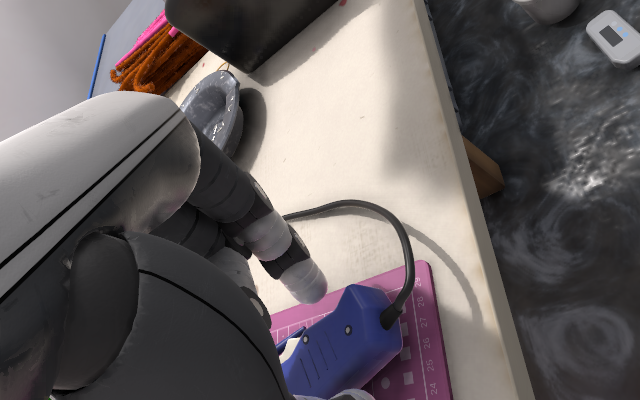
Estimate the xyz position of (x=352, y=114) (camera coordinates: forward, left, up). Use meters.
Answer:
(0.331, -0.021, 0.056)

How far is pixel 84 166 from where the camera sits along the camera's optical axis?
0.352 feet

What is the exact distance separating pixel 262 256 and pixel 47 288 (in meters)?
0.153

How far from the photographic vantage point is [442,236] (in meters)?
0.248

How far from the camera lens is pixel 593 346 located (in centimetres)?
54.4

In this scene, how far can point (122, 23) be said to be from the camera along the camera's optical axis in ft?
2.989

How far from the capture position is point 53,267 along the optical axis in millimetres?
88

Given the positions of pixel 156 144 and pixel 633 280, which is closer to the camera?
pixel 156 144

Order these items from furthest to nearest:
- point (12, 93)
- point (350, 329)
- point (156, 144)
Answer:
point (12, 93) > point (350, 329) > point (156, 144)

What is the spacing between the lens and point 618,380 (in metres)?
0.517

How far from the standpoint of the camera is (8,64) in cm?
87.6

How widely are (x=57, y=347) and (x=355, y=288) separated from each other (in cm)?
15.2

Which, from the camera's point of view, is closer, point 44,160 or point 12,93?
point 44,160

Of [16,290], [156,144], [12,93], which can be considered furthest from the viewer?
[12,93]

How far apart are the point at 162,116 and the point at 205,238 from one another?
73 millimetres

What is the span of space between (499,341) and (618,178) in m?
0.473

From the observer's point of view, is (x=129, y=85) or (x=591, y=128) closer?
(x=129, y=85)

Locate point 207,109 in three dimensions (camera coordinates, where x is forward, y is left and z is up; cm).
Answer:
(46.9, 10.5, 8.5)

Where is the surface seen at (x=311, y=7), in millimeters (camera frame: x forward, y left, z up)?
(397, 7, 152)

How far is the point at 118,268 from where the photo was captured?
0.323ft

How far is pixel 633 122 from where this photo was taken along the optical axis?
59.6 cm

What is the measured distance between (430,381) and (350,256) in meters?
0.087

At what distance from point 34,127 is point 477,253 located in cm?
18.5
